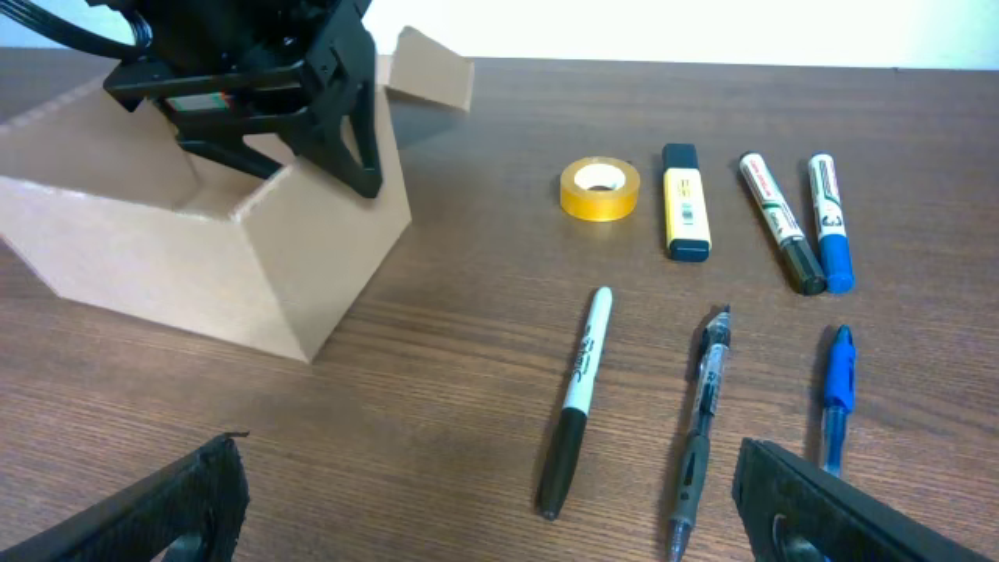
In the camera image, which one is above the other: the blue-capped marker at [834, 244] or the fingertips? the blue-capped marker at [834, 244]
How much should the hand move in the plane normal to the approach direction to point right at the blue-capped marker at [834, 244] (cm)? right 20.2 / down 3.5
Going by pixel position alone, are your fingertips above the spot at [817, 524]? yes
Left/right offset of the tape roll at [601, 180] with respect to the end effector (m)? right 0.074
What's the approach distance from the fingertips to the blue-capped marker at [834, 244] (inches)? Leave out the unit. 8.4
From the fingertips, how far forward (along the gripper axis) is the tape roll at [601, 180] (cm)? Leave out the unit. 28.9
